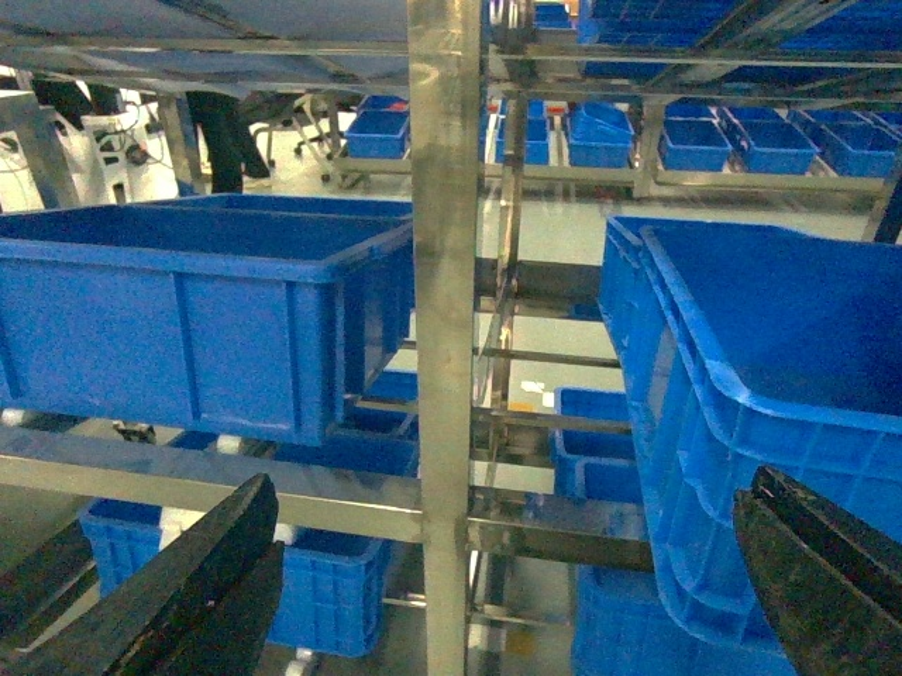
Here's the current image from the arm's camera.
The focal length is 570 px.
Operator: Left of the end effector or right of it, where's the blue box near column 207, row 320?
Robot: Left for the blue box near column 207, row 320.
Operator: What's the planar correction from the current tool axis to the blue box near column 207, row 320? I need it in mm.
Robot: It's 225 millimetres to the left and 153 millimetres down in the gripper's frame.
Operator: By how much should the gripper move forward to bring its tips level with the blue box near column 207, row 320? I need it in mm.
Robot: The blue box near column 207, row 320: 357 millimetres.
